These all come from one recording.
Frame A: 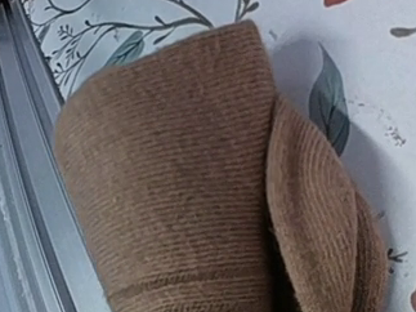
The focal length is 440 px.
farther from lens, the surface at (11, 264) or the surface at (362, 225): surface at (11, 264)
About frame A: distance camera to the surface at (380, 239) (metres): 0.088
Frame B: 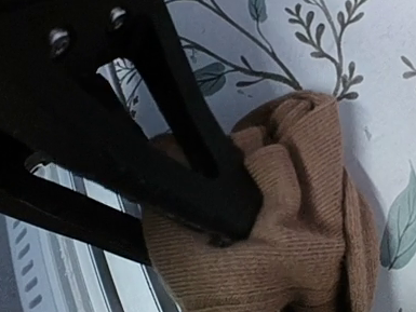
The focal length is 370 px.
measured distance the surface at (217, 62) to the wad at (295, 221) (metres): 0.086
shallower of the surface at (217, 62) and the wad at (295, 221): wad at (295, 221)
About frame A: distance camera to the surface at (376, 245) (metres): 0.087
